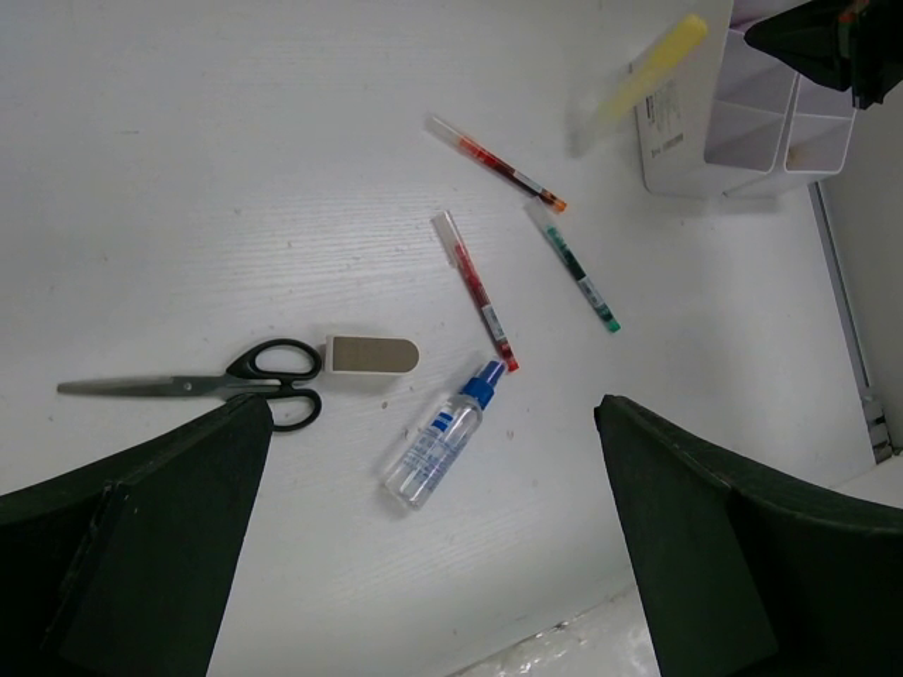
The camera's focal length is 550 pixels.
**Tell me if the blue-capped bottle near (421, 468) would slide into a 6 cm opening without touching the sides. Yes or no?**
yes

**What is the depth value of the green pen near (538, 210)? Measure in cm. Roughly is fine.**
49 cm

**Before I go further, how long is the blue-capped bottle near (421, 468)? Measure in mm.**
128 mm

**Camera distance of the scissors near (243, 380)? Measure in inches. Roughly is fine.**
15 in

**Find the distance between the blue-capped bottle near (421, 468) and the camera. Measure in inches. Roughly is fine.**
16 in

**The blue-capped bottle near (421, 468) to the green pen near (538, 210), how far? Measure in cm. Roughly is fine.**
25 cm

